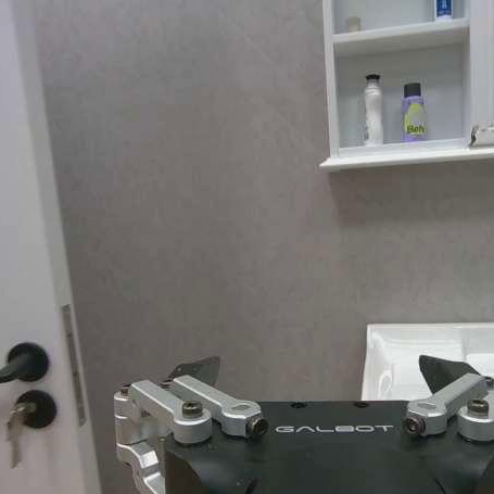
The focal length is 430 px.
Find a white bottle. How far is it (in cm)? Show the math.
Pixel: (372, 92)
Endpoints: (373, 74), (373, 144)
Apparent span = 144 − 74 = 70 px
Physical span ≈ 14.6 cm
Distance = focal length × physical span / apparent span = 430 × 14.6 / 70 = 89.7 cm
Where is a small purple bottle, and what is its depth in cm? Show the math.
Pixel: (413, 102)
Endpoints: (414, 83), (414, 141)
Apparent span = 141 − 83 = 58 px
Physical span ≈ 11.8 cm
Distance = focal length × physical span / apparent span = 430 × 11.8 / 58 = 87.5 cm
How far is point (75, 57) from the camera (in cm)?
107.5
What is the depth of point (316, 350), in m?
1.085
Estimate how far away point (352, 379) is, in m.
1.081
